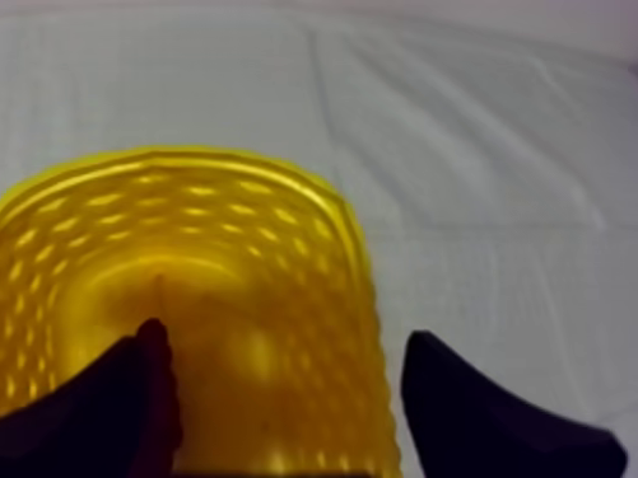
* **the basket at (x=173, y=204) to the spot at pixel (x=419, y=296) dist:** 18 centimetres.
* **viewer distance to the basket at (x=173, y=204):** 24 centimetres.
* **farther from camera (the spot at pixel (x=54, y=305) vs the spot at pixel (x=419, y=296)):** The spot at pixel (x=419, y=296).
